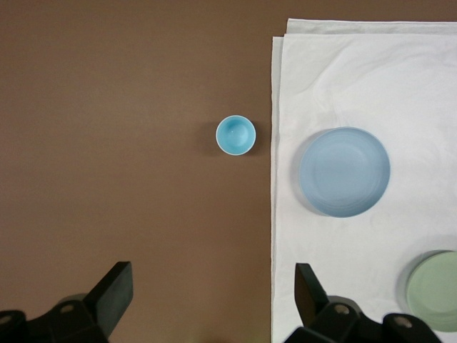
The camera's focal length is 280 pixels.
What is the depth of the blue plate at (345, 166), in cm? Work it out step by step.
True span ≈ 20.0 cm
Edges: (312, 204), (377, 139)
Apparent span = √((377 − 312)² + (204 − 139)²) = 92 px
Distance = focal length × true span ÷ apparent span = 280 × 20.0 ÷ 92 = 60.9 cm
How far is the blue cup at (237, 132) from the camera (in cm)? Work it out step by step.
True span ≈ 8.2 cm
Edges: (221, 149), (249, 121)
Apparent span = √((249 − 221)² + (149 − 121)²) = 40 px
Distance = focal length × true span ÷ apparent span = 280 × 8.2 ÷ 40 = 57.4 cm
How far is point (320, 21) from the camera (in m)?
0.57
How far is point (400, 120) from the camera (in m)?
0.60
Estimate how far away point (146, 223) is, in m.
0.64
